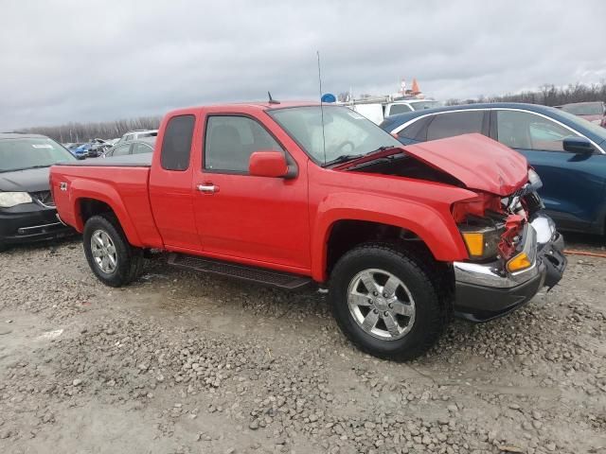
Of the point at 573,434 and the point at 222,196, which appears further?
the point at 222,196

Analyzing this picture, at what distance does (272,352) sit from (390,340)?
0.93 meters

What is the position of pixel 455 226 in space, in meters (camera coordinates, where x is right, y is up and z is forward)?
(0.96, 0.00, 3.00)

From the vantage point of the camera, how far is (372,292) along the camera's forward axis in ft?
11.1

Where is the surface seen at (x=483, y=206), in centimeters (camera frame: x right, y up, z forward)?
(116, 13, 308)

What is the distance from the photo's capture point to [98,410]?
3.13 metres

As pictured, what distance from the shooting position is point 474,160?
3.38 meters

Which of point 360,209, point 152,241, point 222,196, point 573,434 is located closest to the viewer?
point 573,434

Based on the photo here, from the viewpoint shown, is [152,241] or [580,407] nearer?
[580,407]

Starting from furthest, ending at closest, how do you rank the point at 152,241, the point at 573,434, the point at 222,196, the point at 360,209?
1. the point at 152,241
2. the point at 222,196
3. the point at 360,209
4. the point at 573,434

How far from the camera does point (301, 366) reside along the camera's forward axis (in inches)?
138

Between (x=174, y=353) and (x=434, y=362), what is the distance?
6.49 feet

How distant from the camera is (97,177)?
16.8ft

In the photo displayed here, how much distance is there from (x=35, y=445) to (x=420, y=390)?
7.81 ft

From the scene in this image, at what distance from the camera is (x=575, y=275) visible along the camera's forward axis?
477cm

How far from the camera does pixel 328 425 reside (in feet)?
9.34

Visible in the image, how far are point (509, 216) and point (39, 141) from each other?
8.31 metres

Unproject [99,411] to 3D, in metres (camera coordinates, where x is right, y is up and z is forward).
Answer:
(-1.32, -1.20, 3.11)

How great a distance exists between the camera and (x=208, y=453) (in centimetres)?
267

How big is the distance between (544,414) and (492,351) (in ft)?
2.39

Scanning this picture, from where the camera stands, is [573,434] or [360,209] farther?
[360,209]

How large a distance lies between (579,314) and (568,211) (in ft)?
5.92

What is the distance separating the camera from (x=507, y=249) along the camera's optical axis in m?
3.09
